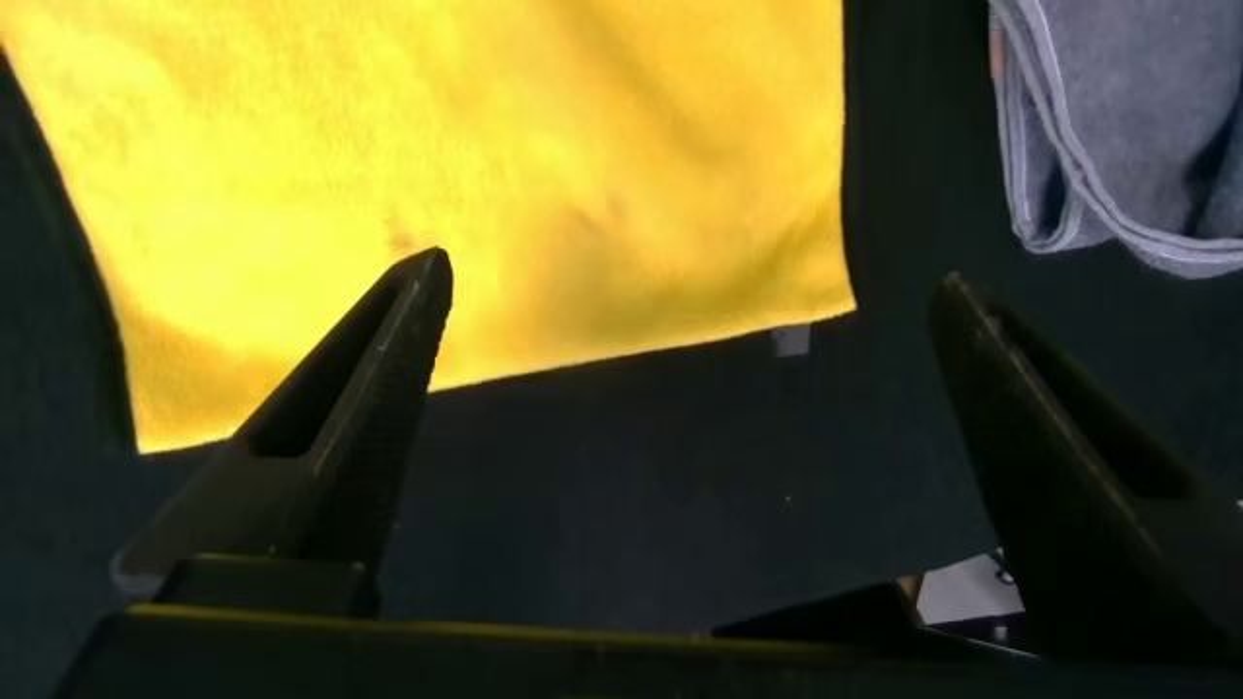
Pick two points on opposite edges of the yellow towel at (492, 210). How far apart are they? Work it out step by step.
Actual size ≈ 27.8 cm
Edges: (81, 226), (840, 197)
Size in pixels = √((840 − 81)² + (226 − 197)²) = 760 px
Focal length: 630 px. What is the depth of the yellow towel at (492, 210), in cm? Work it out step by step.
Distance = focal length × actual size / size in pixels = 630 × 27.8 / 760 = 23.0 cm
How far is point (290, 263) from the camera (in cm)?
22.3
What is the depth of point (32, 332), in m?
0.224
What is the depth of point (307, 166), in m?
0.213
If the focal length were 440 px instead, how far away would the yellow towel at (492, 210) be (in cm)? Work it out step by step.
Distance = focal length × actual size / size in pixels = 440 × 27.8 / 760 = 16.1 cm
